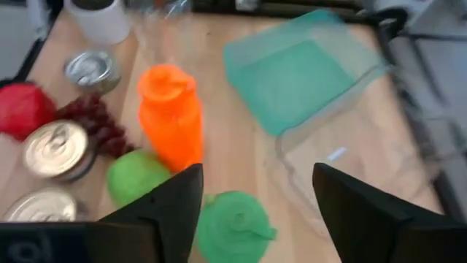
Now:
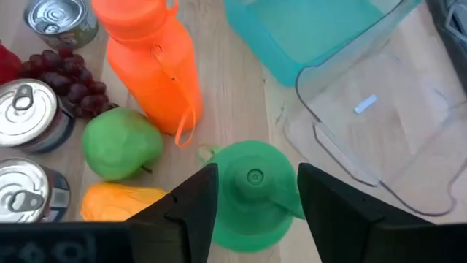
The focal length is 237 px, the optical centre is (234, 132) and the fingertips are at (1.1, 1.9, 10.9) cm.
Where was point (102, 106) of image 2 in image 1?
[123, 147]
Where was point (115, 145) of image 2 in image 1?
[136, 182]
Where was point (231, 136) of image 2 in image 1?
[225, 177]
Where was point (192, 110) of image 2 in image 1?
[196, 156]
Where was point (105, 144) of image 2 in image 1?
[128, 180]
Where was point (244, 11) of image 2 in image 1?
[241, 76]
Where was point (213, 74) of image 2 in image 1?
[212, 121]
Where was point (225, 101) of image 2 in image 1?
[222, 143]
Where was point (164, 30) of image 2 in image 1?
[183, 104]
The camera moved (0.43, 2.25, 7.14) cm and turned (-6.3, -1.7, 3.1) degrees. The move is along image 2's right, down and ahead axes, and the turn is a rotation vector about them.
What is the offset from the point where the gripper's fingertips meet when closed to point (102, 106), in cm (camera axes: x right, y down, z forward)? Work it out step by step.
Match in image 1: (123, 147)
Lens distortion: small
With the camera's turn undone = (123, 147) rotated by (6.3, 1.7, -3.1) degrees = (132, 127)
Shift in x = 132 - 102 = 30 px
Pixels from centre = 132 - 234 = -102 px
Depth = (focal length * move right - pixels from centre * move ahead) / shift = (237 * 0.43 - (-102) * 7.14) / 30 = (101.91 - (-728.28)) / 30 = 830.19 / 30 = 27.7 cm
Right of the camera: about -15.6 cm
Down from the camera: about -3.0 cm
Offset = (right, down, depth) - fingertips = (-15.6, -3.0, 27.7) - (1.1, 1.9, 10.9) = (-16.7, -4.9, 16.8) cm
Between the fingers? no
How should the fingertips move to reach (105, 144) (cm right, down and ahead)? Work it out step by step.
Match in image 1: (128, 180)
Lens distortion: small
With the camera's turn undone = (128, 180) rotated by (6.3, 1.7, -3.1) degrees = (140, 158)
Shift in x = 140 - 105 = 35 px
Pixels from centre = 140 - 234 = -94 px
Depth = (focal length * move right - pixels from centre * move ahead) / shift = (237 * 0.43 - (-94) * 7.14) / 35 = (101.91 - (-671.16)) / 35 = 773.07 / 35 = 22.1 cm
Right of the camera: about -12.2 cm
Down from the camera: about 1.1 cm
Offset = (right, down, depth) - fingertips = (-12.2, 1.1, 22.1) - (1.1, 1.9, 10.9) = (-13.3, -0.8, 11.2) cm
Between the fingers? no
